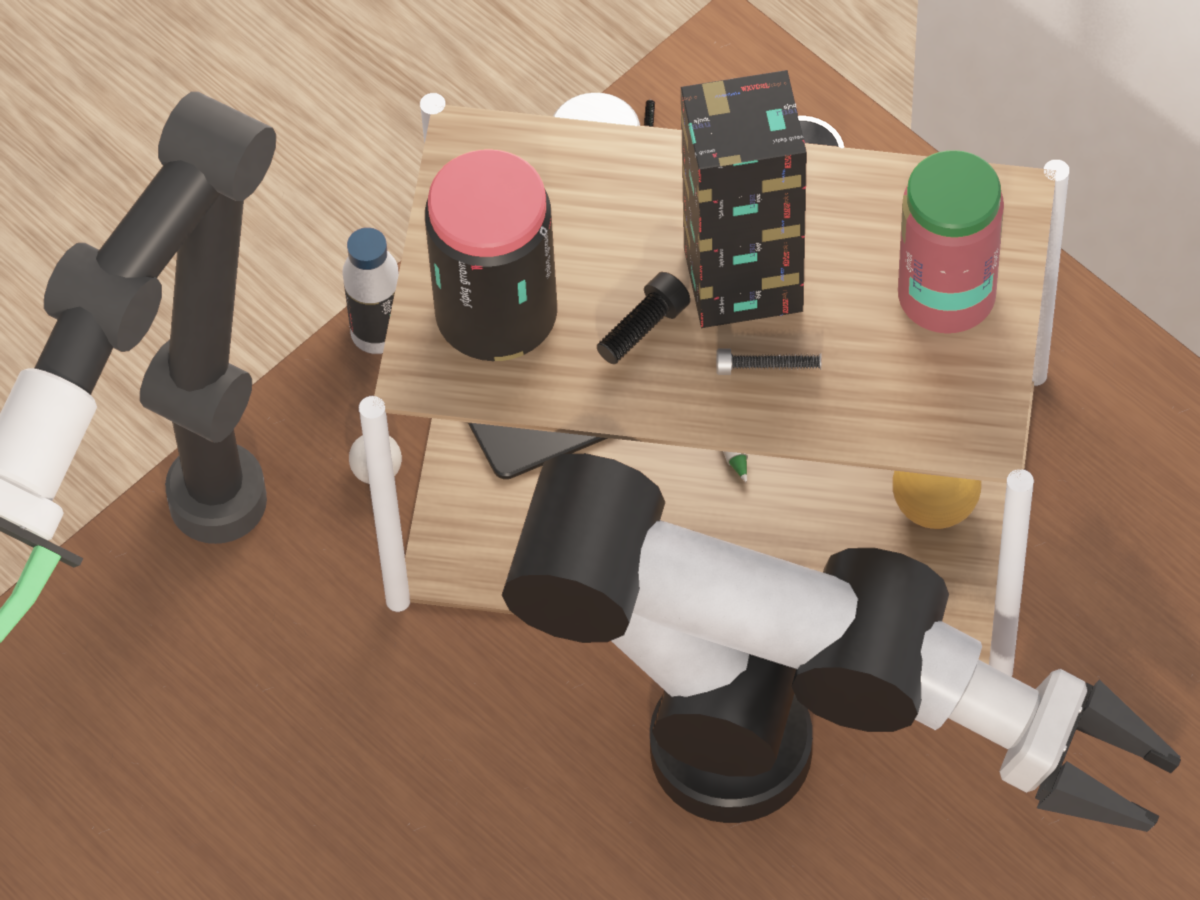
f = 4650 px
Based on this photo, what's the distance between the spot at (1061, 336) and the jar at (491, 255)? No need to be exact. Reply in plain English. Around 0.6 m.
Based on this photo, what's the distance between the bottle at (369, 288) and the box at (743, 198)? No need to be exact. Reply in plain English. Around 0.5 m.
Based on this photo, what's the distance between the spot at (209, 465) and the spot at (423, 408)? No need to be exact. Reply in plain English. Around 0.3 m.
Based on this photo, what's the distance between the spot at (685, 507) and the spot at (271, 826)? No need to be exact. Reply in plain English. Around 0.4 m.
Based on this photo, what's the distance between the spot at (457, 321) and the spot at (117, 690)? No need to be exact. Reply in plain English. Around 0.4 m.
